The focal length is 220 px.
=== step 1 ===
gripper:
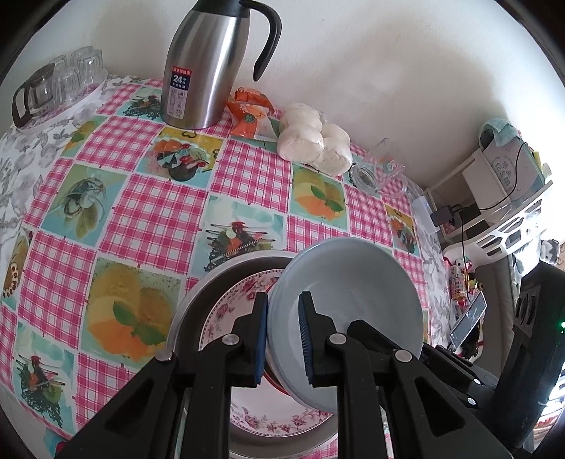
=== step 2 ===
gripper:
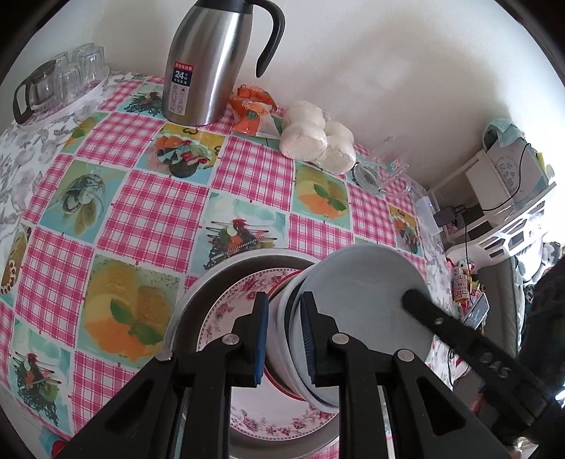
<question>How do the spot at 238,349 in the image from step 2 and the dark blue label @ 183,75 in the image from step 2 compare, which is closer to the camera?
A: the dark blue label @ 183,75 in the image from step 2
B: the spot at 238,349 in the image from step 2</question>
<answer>B</answer>
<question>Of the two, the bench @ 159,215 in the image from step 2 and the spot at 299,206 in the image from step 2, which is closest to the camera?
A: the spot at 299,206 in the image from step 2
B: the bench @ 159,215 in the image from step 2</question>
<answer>B</answer>
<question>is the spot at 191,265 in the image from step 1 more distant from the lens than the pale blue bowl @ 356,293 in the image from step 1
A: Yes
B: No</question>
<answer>A</answer>
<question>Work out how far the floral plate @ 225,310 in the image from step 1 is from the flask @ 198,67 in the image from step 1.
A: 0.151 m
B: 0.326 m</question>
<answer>B</answer>
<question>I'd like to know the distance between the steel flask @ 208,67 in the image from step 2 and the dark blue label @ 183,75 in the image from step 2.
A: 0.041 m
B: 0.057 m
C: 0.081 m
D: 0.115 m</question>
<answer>A</answer>
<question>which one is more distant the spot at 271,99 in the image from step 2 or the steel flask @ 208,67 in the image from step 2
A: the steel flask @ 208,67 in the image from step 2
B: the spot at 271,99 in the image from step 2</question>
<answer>B</answer>
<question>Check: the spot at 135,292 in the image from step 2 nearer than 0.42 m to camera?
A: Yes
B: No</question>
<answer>A</answer>
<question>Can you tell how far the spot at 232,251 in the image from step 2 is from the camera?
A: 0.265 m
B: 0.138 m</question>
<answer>A</answer>
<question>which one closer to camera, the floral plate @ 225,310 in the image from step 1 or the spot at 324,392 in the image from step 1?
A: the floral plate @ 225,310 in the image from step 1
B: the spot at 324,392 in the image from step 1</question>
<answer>B</answer>
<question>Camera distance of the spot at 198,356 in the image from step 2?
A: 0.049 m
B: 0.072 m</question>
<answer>B</answer>
